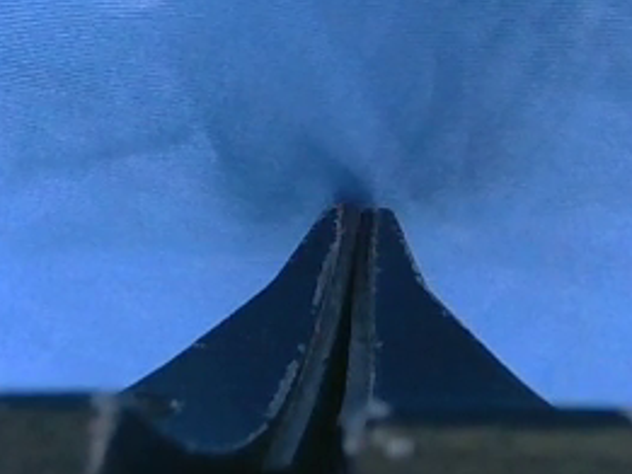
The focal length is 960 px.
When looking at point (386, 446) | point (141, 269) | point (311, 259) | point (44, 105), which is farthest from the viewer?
point (141, 269)

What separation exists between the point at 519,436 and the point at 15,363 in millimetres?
176

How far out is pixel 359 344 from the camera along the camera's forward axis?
95 mm

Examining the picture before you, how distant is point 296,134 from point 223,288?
40 mm

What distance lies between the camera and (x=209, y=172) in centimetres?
15.0

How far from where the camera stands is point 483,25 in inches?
4.90

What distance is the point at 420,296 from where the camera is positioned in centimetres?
10.5

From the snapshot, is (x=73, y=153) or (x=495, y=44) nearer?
(x=495, y=44)

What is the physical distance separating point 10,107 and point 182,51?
2.9 cm

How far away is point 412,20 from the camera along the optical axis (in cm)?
12.5

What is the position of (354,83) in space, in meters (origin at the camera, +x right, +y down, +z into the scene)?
(0.006, -0.022, 0.134)

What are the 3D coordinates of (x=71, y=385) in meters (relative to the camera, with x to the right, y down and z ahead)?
(-0.048, 0.029, 0.200)

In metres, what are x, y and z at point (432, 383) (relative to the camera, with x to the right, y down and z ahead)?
(0.010, 0.012, 0.082)

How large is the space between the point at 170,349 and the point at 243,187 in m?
0.049

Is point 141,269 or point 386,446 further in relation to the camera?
point 141,269

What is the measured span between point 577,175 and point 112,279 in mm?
82

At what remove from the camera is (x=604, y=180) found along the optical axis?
14.5cm

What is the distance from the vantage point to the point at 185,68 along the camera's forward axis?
0.440 feet

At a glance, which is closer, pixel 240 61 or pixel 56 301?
pixel 240 61

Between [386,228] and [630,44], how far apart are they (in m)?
0.042

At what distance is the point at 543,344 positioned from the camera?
18.0cm

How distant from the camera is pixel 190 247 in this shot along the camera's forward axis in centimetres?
16.4

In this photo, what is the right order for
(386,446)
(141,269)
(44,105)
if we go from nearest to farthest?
(386,446)
(44,105)
(141,269)
